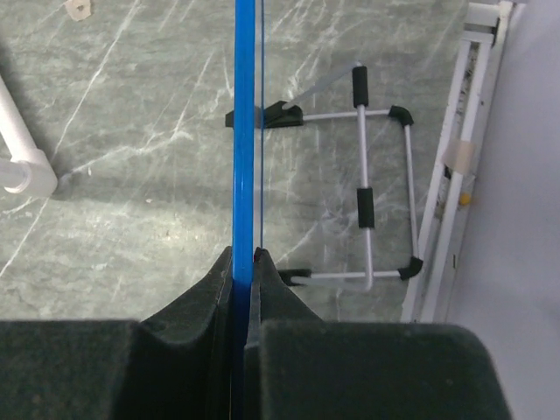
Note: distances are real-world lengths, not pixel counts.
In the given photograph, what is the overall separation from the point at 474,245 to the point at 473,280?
34mm

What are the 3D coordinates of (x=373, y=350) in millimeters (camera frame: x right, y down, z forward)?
(8, 12, 32)

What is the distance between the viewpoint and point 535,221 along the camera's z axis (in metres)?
0.25

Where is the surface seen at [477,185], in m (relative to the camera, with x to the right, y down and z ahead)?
(0.185, -0.023, 0.364)

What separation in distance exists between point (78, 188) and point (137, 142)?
0.08 m

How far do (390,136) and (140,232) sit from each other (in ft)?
0.87

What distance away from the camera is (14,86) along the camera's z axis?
0.42 m

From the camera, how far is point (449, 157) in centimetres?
36.6

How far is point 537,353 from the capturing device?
212 millimetres

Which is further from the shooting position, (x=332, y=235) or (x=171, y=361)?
(x=332, y=235)

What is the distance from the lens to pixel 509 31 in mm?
381

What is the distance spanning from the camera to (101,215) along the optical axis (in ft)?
1.28

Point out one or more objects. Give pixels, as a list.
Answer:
- wire stand [364,192]

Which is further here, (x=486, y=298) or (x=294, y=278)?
(x=294, y=278)

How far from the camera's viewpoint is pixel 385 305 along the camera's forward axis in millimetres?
349

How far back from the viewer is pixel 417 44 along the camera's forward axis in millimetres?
371

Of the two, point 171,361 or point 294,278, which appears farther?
point 294,278

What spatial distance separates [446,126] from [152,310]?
1.110ft
